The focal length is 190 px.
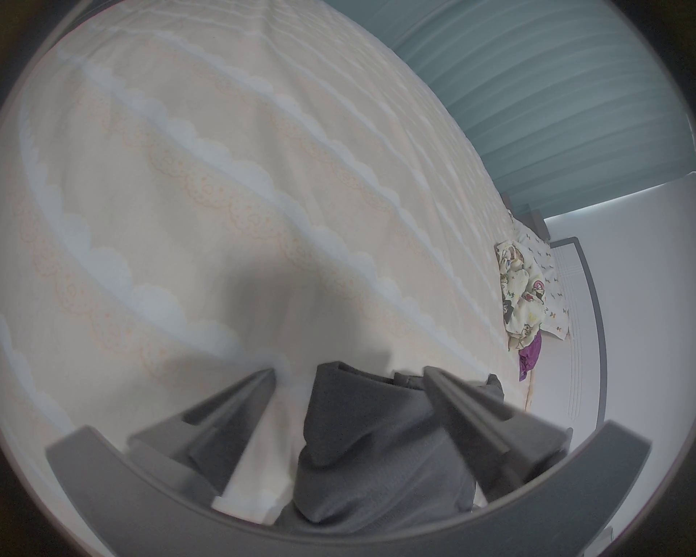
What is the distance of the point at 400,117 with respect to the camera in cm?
22.1

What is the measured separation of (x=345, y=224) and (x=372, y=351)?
0.271 ft

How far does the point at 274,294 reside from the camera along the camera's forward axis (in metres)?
0.084

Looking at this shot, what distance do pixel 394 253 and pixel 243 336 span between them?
0.115 metres

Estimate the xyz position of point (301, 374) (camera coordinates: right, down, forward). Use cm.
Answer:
(-2.2, 4.6, 8.4)

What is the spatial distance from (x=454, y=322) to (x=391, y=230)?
127mm

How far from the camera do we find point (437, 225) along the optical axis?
20.1 centimetres

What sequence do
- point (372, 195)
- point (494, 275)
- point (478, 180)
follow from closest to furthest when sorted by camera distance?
point (372, 195) < point (494, 275) < point (478, 180)

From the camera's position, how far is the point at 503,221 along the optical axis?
637 mm

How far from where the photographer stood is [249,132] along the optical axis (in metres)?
0.087

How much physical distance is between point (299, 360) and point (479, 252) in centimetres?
35.0

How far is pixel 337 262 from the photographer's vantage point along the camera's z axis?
0.109m

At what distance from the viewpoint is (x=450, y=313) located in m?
0.184

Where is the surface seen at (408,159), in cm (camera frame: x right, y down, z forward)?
(7.3, -14.3, 19.5)

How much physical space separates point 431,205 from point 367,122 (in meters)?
0.118

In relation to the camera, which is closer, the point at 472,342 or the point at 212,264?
the point at 212,264

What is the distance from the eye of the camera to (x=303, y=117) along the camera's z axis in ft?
0.372

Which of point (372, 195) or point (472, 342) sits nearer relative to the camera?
point (372, 195)

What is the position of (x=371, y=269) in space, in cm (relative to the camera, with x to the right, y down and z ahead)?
(1.6, -0.6, 12.4)

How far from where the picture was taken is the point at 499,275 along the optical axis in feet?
1.253

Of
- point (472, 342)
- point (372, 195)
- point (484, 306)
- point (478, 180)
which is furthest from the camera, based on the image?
point (478, 180)

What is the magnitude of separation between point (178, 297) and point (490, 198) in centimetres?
82.9

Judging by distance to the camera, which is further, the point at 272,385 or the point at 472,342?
the point at 472,342
